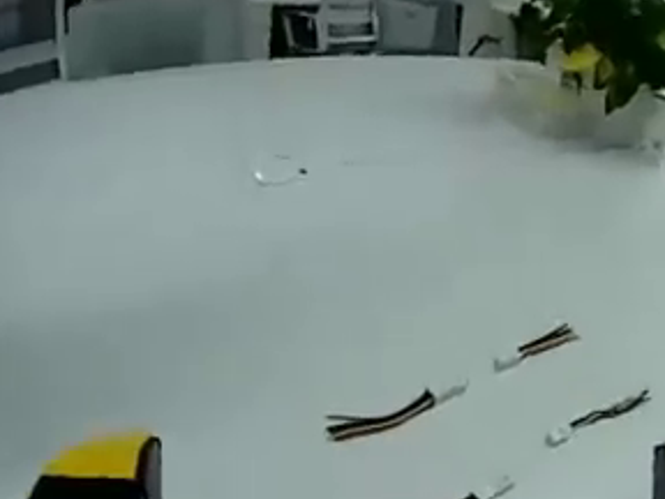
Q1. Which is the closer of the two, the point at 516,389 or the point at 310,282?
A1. point at 516,389

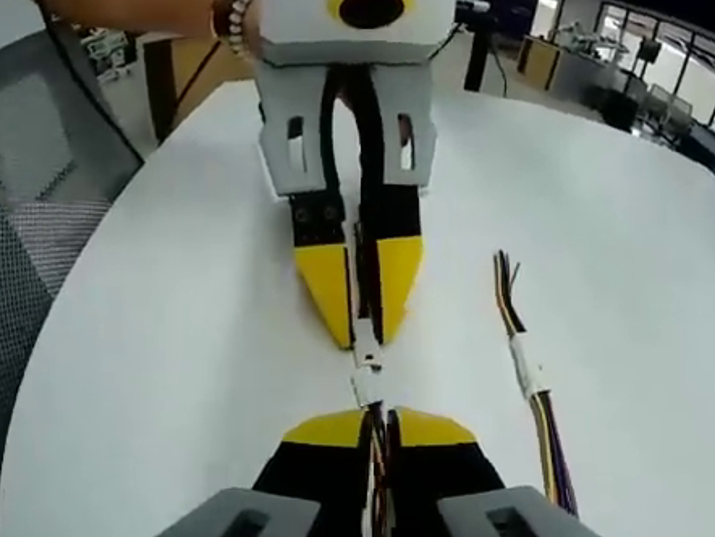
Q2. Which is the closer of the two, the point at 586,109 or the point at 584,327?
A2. point at 584,327

